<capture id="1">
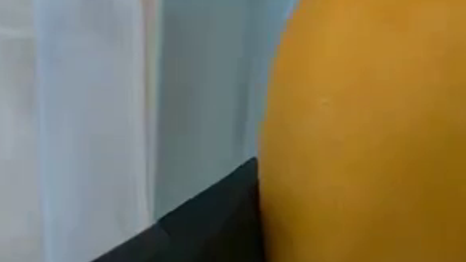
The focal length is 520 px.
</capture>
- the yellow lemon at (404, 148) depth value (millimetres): 75
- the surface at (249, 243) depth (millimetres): 86
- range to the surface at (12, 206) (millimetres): 325
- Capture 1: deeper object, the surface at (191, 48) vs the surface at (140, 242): surface at (191, 48)
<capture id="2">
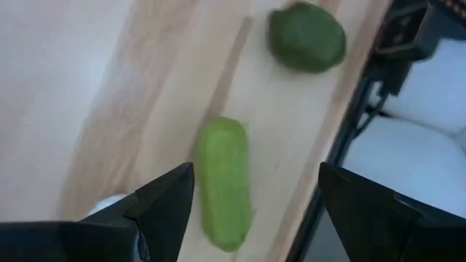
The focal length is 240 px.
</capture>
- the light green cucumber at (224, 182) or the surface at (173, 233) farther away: light green cucumber at (224, 182)
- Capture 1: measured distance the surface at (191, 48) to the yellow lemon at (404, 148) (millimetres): 137
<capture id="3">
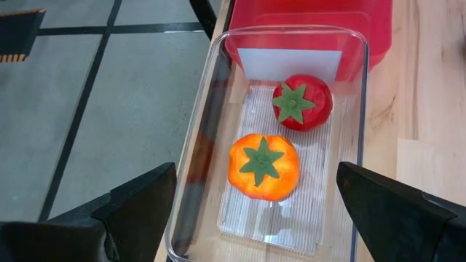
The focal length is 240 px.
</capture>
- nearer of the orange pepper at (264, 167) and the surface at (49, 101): orange pepper at (264, 167)
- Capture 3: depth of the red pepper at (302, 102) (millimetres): 249
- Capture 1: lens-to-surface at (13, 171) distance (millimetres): 319
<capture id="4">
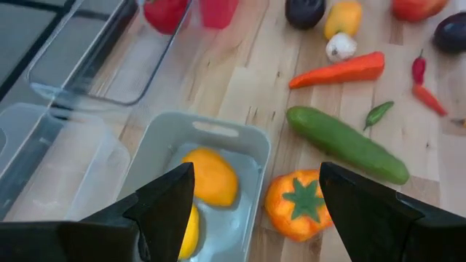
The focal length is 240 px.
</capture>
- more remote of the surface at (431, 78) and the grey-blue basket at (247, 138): surface at (431, 78)
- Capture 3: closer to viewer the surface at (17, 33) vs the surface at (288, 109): surface at (288, 109)
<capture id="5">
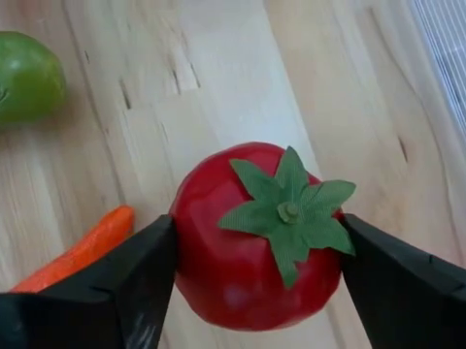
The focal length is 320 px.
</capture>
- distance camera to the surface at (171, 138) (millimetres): 148
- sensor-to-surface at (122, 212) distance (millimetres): 138
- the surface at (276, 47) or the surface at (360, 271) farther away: surface at (276, 47)
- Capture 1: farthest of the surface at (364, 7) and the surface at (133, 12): surface at (133, 12)
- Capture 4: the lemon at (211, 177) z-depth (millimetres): 262
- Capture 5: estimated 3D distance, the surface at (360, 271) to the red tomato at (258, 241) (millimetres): 30
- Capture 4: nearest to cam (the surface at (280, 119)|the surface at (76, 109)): surface at (76, 109)
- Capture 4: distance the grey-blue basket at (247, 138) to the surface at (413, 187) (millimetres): 224
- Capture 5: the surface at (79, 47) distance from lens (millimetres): 148
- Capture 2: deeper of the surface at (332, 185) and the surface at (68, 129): surface at (68, 129)
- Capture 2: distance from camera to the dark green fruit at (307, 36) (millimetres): 194
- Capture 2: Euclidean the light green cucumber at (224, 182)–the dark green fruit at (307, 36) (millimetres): 139
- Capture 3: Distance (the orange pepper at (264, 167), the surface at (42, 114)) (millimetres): 2018
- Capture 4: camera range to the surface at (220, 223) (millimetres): 291
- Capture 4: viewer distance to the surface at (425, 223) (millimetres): 56
